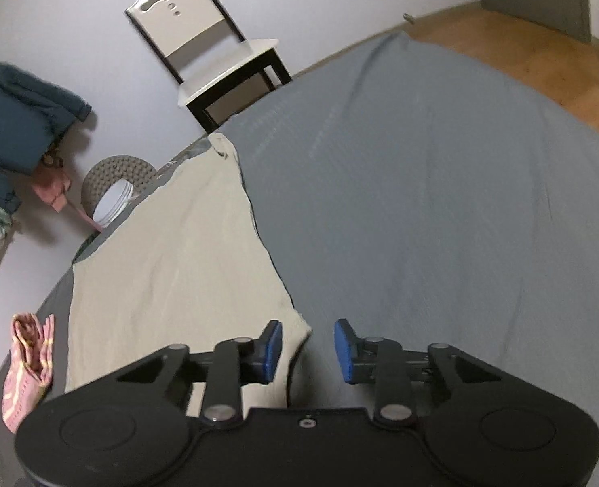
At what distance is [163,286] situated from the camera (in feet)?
0.939

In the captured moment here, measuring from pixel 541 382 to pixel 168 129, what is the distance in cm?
170.0

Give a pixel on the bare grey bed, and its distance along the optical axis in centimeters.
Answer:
(444, 218), 19.0 centimeters

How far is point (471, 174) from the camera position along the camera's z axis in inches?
7.76

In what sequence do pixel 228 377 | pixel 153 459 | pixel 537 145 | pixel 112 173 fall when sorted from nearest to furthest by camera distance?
pixel 153 459 < pixel 228 377 < pixel 537 145 < pixel 112 173

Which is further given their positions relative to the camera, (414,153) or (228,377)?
(414,153)

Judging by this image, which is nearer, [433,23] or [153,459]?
[153,459]

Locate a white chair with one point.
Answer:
(218, 56)

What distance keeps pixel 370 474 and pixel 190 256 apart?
0.277 m

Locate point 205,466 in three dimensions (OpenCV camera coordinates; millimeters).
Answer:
(-17, 39, 41)

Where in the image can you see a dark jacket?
(16,117)

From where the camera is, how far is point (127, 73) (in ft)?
3.732

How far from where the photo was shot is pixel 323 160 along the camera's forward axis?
0.272 meters

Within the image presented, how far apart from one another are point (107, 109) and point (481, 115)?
5.241ft

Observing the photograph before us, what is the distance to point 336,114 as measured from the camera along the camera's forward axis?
0.999ft

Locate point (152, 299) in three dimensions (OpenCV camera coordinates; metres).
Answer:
(-0.153, 0.057, 0.285)

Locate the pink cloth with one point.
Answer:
(26, 364)

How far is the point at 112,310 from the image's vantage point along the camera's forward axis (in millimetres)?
314

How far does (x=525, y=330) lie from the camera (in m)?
0.130

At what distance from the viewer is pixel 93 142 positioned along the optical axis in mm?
1253

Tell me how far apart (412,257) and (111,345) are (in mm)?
323
